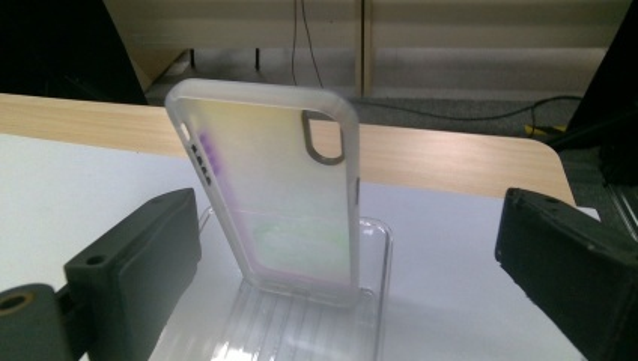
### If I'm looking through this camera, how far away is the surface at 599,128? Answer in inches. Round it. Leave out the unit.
39

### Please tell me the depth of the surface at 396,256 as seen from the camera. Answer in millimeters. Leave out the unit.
228

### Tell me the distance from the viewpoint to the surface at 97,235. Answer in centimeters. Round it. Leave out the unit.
26

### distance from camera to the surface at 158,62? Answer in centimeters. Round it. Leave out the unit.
185

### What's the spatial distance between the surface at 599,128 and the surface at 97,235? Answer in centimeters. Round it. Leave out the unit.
127

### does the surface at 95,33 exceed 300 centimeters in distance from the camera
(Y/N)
N

